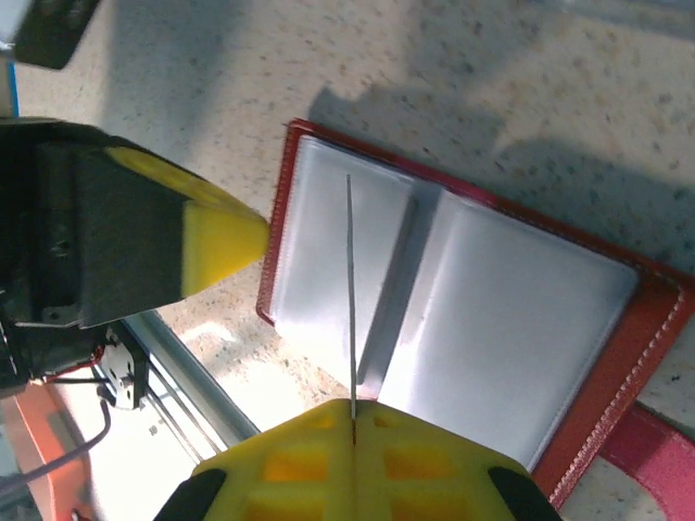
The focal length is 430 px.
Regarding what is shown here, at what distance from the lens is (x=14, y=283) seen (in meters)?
0.137

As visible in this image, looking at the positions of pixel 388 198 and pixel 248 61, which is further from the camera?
pixel 248 61

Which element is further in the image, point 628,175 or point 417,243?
point 417,243

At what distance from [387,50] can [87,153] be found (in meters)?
0.107

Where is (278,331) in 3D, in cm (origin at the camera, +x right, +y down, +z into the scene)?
(-3.5, 3.3, 21.2)

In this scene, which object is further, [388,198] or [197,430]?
[197,430]

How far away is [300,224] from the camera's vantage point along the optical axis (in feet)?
0.617

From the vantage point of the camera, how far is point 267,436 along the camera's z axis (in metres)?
0.073

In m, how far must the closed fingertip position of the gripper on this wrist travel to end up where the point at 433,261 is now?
0.071

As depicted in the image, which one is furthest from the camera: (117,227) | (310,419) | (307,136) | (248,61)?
(248,61)

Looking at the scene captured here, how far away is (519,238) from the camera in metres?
0.126

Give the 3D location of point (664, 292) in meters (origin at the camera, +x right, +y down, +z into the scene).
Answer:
(0.079, 0.007, 0.106)

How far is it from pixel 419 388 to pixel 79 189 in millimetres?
133

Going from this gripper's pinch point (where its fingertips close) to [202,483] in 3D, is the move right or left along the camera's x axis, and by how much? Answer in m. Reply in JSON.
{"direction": "left", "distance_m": 0.022}

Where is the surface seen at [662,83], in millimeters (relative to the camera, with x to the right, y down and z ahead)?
(78, -45, 104)

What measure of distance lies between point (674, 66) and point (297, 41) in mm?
138

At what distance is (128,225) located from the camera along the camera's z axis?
135 mm

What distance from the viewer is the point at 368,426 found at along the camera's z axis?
77 millimetres

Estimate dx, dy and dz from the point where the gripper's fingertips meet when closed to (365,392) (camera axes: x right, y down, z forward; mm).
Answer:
(6, 20, 89)

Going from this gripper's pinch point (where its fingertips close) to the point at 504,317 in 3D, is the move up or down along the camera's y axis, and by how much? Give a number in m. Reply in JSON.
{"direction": "up", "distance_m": 0.018}

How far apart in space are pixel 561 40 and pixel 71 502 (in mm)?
807

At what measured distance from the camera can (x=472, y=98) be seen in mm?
137

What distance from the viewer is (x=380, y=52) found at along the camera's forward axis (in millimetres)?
156

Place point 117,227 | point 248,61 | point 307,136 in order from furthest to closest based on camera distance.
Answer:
point 248,61
point 307,136
point 117,227

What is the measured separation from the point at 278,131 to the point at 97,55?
0.223 m

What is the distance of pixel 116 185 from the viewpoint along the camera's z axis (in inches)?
5.13

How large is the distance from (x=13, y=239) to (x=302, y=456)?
4.78 inches
